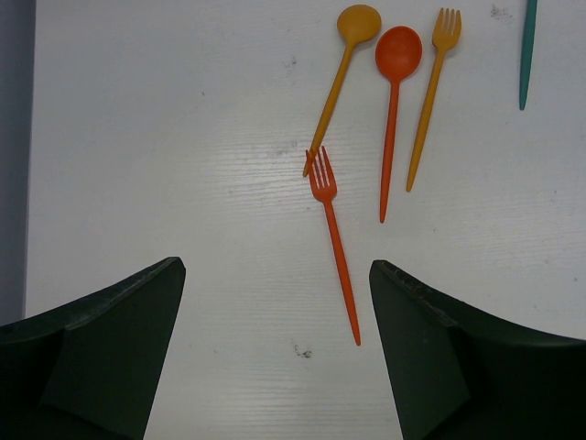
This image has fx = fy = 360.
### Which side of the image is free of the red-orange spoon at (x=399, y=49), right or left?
left

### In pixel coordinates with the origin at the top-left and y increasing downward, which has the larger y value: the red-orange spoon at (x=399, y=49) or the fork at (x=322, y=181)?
the fork

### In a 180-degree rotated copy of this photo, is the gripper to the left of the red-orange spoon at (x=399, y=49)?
no

